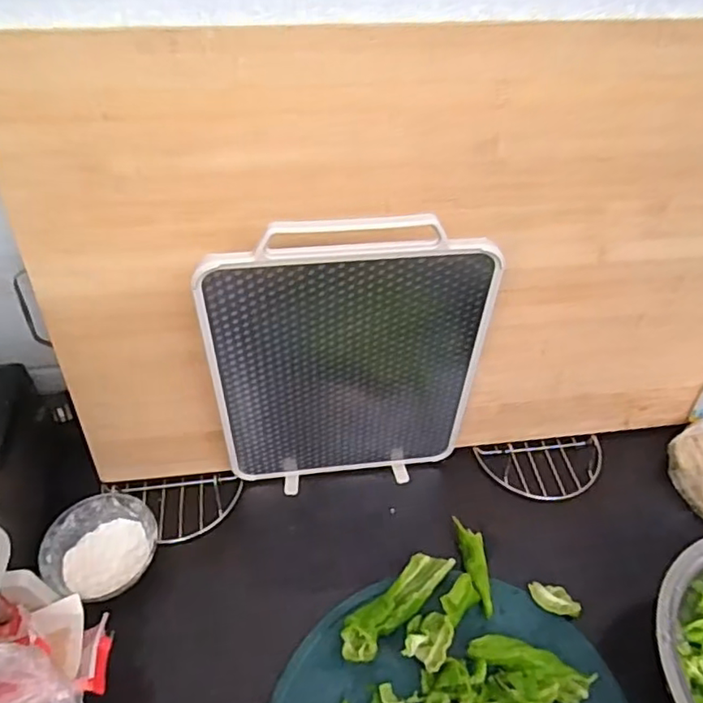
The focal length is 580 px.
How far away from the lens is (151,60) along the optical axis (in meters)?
0.48

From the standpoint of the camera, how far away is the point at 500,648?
59.4cm

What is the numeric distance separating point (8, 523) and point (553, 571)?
620 millimetres

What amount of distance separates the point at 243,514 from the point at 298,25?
53.9 cm

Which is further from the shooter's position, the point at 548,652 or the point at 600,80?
the point at 548,652

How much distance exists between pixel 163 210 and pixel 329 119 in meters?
0.18

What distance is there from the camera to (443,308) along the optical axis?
57.6cm

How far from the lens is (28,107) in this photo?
1.567ft

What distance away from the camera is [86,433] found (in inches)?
26.92

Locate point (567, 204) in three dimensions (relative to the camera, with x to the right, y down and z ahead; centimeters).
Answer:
(22.9, -15.6, 62.0)

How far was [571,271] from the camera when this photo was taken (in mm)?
671

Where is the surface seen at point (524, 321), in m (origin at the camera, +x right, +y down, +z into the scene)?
(0.204, -0.036, 0.689)

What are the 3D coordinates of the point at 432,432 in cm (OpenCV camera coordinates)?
(10.2, 10.2, 73.8)

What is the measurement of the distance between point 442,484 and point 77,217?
537 millimetres

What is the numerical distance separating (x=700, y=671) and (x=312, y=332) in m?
0.53

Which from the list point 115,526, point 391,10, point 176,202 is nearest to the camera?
point 391,10

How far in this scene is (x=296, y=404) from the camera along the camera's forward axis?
665 millimetres

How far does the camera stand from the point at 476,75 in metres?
0.52

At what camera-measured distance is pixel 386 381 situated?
65.2cm

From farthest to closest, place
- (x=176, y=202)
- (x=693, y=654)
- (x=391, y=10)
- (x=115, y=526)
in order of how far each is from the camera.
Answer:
(x=115, y=526), (x=693, y=654), (x=176, y=202), (x=391, y=10)

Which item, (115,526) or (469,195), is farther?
(115,526)

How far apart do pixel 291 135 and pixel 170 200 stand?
13.0 centimetres

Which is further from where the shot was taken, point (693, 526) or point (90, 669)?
point (693, 526)
